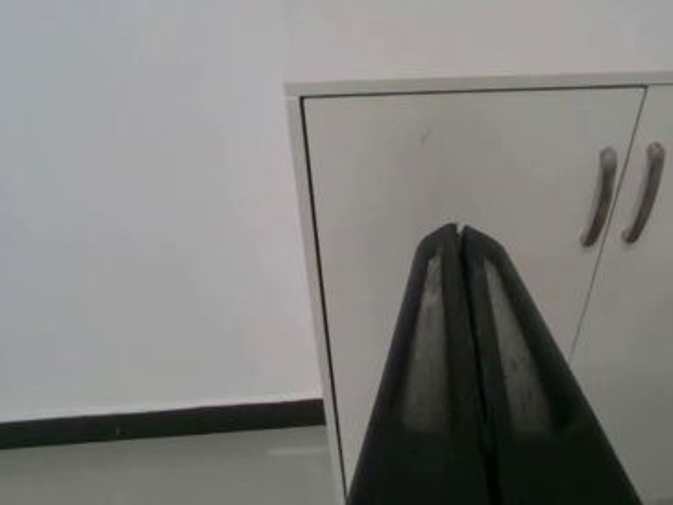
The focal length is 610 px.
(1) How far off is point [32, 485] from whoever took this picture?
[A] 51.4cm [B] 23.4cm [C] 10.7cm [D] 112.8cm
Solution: D
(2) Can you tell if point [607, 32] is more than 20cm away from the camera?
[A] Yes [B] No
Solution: A
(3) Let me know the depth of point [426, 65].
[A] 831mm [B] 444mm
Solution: B
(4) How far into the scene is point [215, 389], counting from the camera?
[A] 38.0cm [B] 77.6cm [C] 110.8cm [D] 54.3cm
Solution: C
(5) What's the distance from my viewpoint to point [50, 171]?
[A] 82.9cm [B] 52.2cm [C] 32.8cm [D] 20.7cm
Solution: A
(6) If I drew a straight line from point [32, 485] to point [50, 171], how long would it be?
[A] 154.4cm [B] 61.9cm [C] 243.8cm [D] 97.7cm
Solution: B
